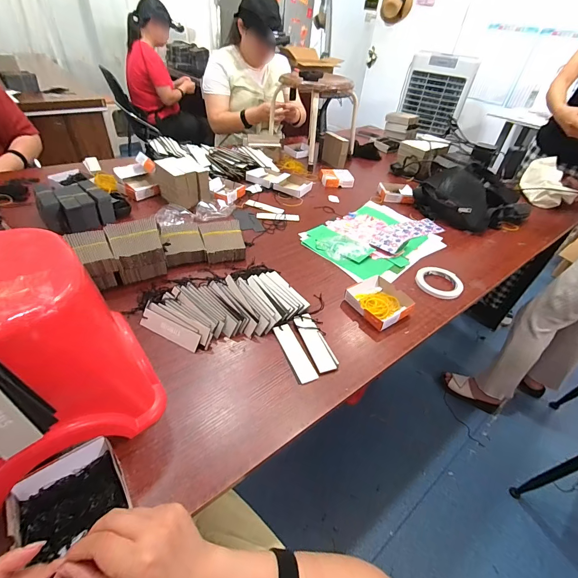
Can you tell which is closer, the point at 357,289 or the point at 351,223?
the point at 357,289

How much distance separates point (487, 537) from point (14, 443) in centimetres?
130.9

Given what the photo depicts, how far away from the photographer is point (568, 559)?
0.978 meters

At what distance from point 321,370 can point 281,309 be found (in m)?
0.146

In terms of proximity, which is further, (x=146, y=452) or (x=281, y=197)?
(x=281, y=197)

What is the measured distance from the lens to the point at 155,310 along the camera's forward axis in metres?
0.580

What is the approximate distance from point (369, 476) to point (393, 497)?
0.094m

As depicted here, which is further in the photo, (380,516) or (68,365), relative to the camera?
(380,516)

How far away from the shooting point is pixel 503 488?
1101 millimetres

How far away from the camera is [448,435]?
1.225 meters

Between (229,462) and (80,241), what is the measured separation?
52.9 cm

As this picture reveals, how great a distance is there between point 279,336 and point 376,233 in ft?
1.509

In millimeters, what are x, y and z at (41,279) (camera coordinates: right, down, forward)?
(-264, -10, 332)

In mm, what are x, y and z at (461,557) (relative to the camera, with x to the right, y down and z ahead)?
(529, 821, 948)

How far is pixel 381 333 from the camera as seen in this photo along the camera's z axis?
607mm

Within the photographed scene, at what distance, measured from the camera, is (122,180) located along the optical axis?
0.947 m

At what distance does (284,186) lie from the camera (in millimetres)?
1065

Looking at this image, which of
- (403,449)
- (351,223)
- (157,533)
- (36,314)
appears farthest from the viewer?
(403,449)

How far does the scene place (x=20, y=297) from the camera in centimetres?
31.0

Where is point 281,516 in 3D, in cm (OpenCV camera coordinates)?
(-2.2, 70.0, 95.6)

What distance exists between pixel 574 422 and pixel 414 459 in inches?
30.10

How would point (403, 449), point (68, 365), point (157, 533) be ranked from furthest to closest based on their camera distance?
point (403, 449) → point (68, 365) → point (157, 533)

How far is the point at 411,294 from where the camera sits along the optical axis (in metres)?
0.709
